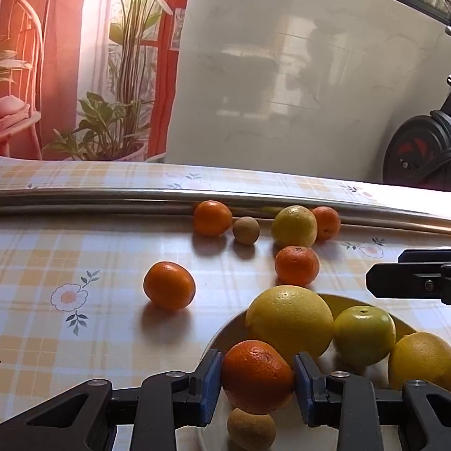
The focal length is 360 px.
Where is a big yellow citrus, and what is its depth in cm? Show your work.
Position in the image: (290, 321)
Edge pixels: (257, 296), (328, 346)
Apparent size = √((328 - 257)² + (346 - 296)²) = 87 px
True size ≈ 5.7 cm
Distance = focal length · true size / apparent size = 360 · 5.7 / 87 = 23.6 cm
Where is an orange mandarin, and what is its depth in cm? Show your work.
Position in the image: (257, 373)
Edge pixels: (235, 345), (277, 408)
Apparent size = √((277 - 235)² + (408 - 345)²) = 76 px
True size ≈ 3.0 cm
Distance = focal length · true size / apparent size = 360 · 3.0 / 76 = 14.2 cm
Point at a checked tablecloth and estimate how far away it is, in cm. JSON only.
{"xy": [2, 314], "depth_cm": 22.5}
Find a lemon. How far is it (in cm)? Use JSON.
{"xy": [295, 225], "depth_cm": 34.2}
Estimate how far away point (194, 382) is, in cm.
10.8
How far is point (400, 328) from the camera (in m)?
0.269
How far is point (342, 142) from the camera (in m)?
1.527
